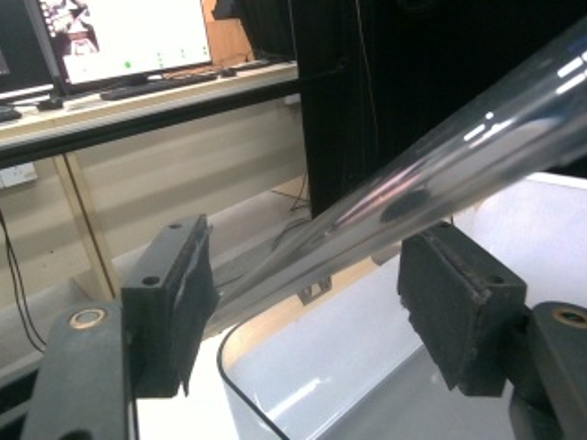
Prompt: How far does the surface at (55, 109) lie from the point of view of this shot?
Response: Roughly 1260 mm from the viewpoint.

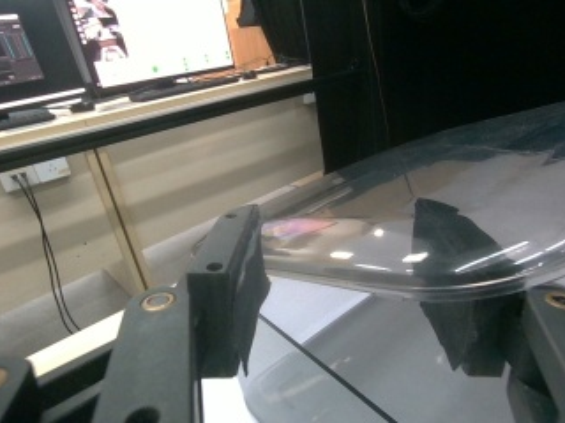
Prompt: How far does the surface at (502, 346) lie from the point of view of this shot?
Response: Roughly 73 mm from the viewpoint.

